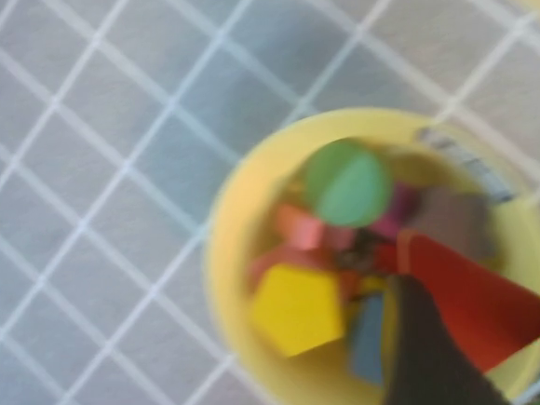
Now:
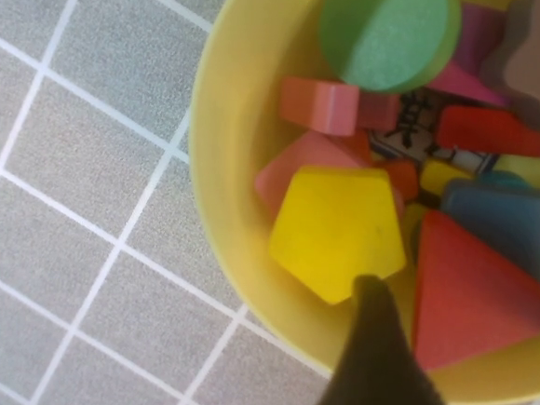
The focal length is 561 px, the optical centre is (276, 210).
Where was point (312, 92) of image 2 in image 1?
[294, 217]
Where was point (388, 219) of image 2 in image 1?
[327, 308]
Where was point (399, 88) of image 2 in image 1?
[348, 226]
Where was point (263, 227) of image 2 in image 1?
[249, 299]
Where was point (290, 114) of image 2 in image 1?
[280, 227]
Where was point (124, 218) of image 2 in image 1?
[160, 274]
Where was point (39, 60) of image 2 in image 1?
[125, 159]
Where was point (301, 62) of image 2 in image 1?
[293, 194]
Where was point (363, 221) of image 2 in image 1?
[310, 306]
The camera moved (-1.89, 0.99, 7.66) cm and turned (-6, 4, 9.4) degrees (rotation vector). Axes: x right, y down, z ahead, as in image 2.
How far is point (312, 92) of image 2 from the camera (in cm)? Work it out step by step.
Same point in image 1: (294, 217)
Lens distortion: small
With the camera's turn undone = (294, 217) rotated by (6, -4, -9.4) degrees = (251, 159)
Parallax in y = 159 - 92 = 67 px
Pixels from centre = 159 - 210 = -51 px
Depth = (focal length * move down - pixels from centre * move ahead) / parallax = (561 * 0.99 - (-51) * 7.66) / 67 = (555.39 - (-390.66)) / 67 = 946.05 / 67 = 14.1 cm
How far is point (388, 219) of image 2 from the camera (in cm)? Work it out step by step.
Same point in image 1: (327, 308)
Lens distortion: small
With the camera's turn undone = (327, 308) rotated by (6, -4, -9.4) degrees = (298, 242)
Parallax in x = 298 - 388 = -90 px
Pixels from centre = 298 - 276 = 22 px
Depth = (focal length * move right - pixels from centre * move ahead) / parallax = (561 * (-1.89) - 22 * 7.66) / (-90) = (-1060.29 - 168.52) / (-90) = -1228.81 / (-90) = 13.7 cm
